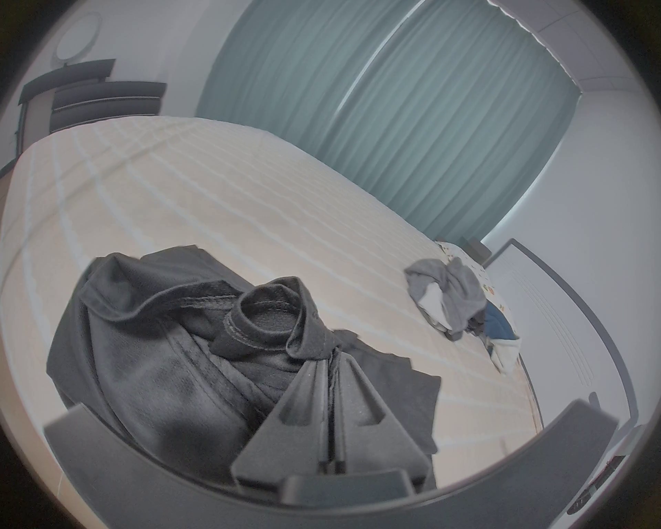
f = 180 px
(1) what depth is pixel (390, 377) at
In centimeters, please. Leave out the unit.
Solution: 19.1
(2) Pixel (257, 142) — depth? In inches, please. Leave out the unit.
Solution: 28.0
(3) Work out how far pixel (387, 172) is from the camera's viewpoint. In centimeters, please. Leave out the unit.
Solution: 132.2
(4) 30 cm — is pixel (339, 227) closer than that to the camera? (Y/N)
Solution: N
